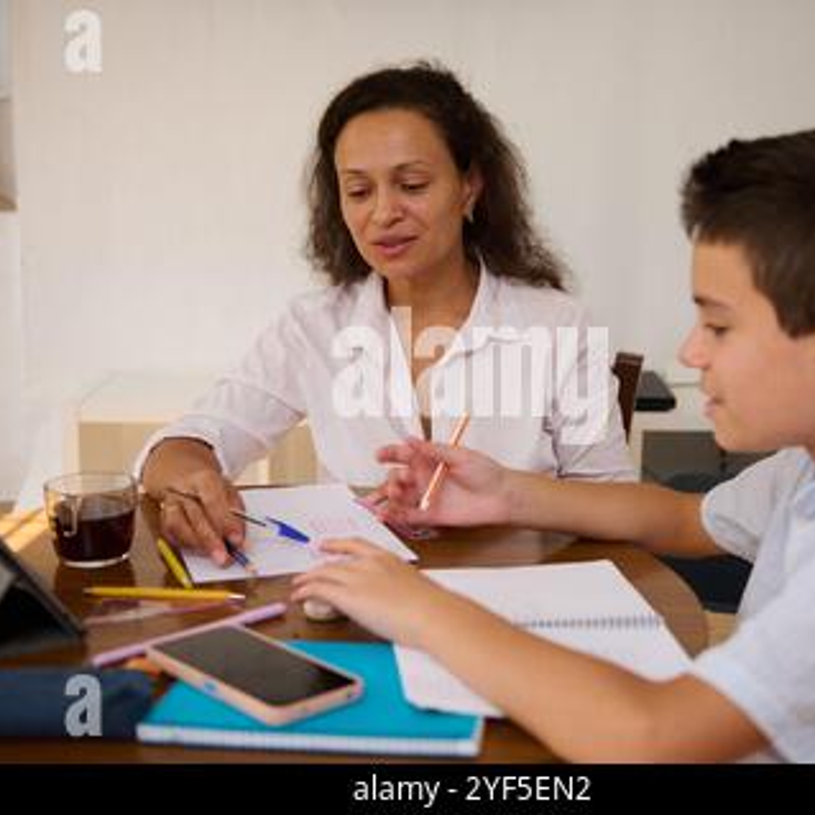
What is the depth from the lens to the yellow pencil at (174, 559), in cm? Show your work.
Edge pixels: (159, 537), (188, 587)
True span across the line of sight ≈ 5.6 cm
Span in the image = √((188 − 159)² + (587 − 537)²) = 58 px
Focal length ≈ 1130 px
Distance = focal length × true span / span in the image = 1130 × 5.6 / 58 = 109.1 cm
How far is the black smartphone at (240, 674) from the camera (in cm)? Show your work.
Edge pixels: (146, 650), (363, 689)
True span across the line of sight ≈ 15.6 cm
Span in the image = √((363 − 146)² + (689 − 650)²) = 220 px
Distance = focal length × true span / span in the image = 1130 × 15.6 / 220 = 80.1 cm
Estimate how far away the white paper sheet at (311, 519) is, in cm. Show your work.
Edge pixels: (183, 561), (398, 537)
True span across the line of sight ≈ 23.5 cm
Span in the image = √((398 − 183)² + (561 − 537)²) = 216 px
Distance = focal length × true span / span in the image = 1130 × 23.5 / 216 = 122.9 cm
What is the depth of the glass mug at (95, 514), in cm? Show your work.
Edge pixels: (89, 472), (89, 568)
True span across the line of sight ≈ 9.4 cm
Span in the image = 568 − 472 = 96 px
Distance = focal length × true span / span in the image = 1130 × 9.4 / 96 = 110.6 cm
